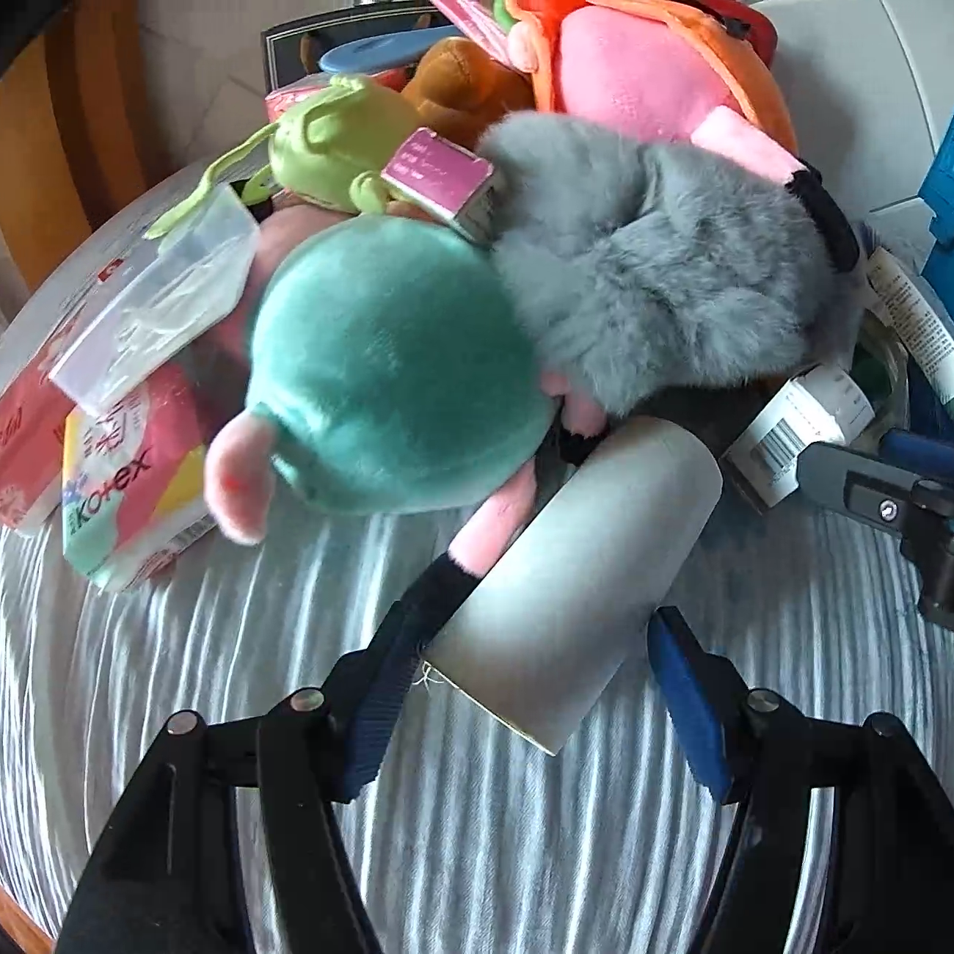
In reality, the grey roll is 40 millimetres wide.
